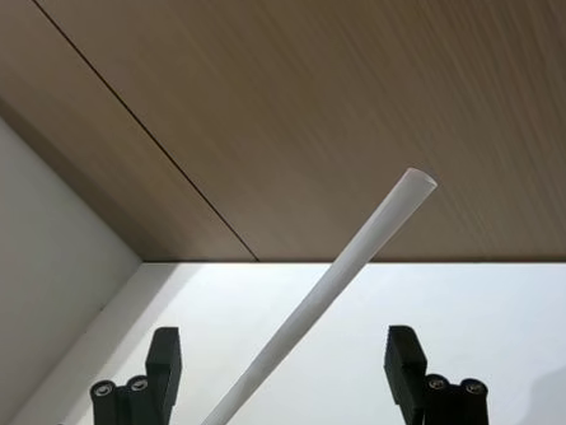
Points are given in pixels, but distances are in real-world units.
Input: Give an estimate of the distance between the point at x=96, y=13 and the point at x=536, y=34.
Output: 39.2 cm.
Input: Which of these two is further from the camera: the point at x=328, y=5, the point at x=536, y=34?
Output: The point at x=328, y=5.
Input: The point at x=213, y=80 from the point at x=272, y=96, distance?
Output: 6.6 cm.
Input: Compute the norm of the vector from the point at x=193, y=384 to the point at x=129, y=76.
Output: 36.4 cm.
Input: How much farther than the point at x=213, y=80 is the point at x=193, y=384 from the camera?
Output: 11.2 cm.
Input: For this image, is the point at x=272, y=96 less than 97 cm away from the camera?
Output: Yep.
